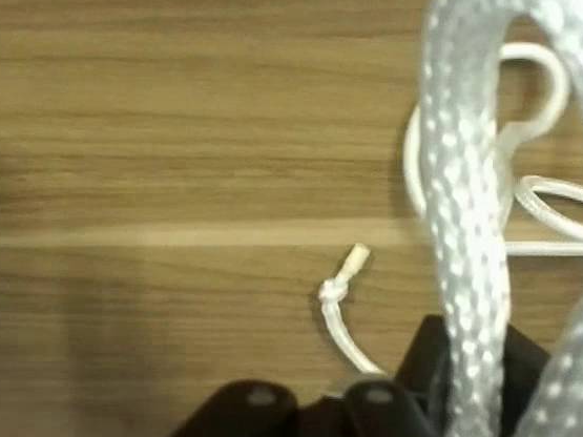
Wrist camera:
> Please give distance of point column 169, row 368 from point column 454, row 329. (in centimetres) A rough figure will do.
22
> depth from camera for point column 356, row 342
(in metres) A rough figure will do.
0.34
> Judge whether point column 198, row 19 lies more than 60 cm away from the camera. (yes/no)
no
